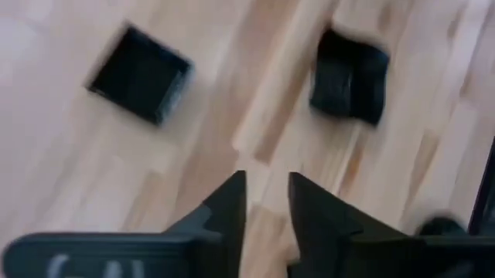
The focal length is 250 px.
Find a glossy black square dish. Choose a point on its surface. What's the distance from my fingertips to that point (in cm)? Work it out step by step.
Where the fingertips would meet: pixel (272, 184), depth ~ 11.0 cm
Glossy black square dish: pixel (143, 73), depth ~ 20.3 cm
Ahead = object depth - fingertip depth = 20.3 - 11.0 = 9.3 cm
Right of the fingertips ~ -9.6 cm
Down from the fingertips ~ -7.4 cm
Distance = sqrt(ahead**2 + right**2 + down**2) = sqrt(9.3**2 + (-9.6)**2 + (-7.4)**2) = 15.3 cm
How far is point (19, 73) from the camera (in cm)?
18.6
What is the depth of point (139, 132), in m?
0.212
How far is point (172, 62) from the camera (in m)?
0.211
